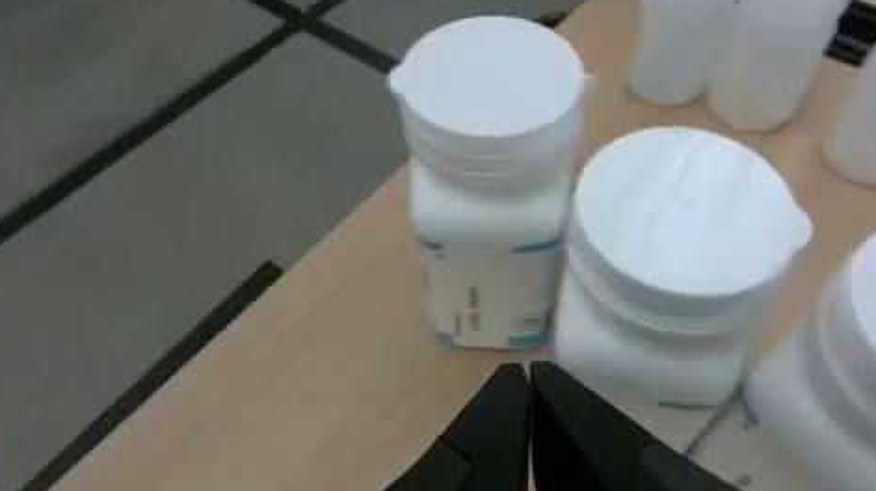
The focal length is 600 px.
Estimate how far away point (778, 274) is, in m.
0.103
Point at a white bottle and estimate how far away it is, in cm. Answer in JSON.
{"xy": [488, 80], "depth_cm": 12.7}
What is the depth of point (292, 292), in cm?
19.6
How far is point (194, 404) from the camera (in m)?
0.176
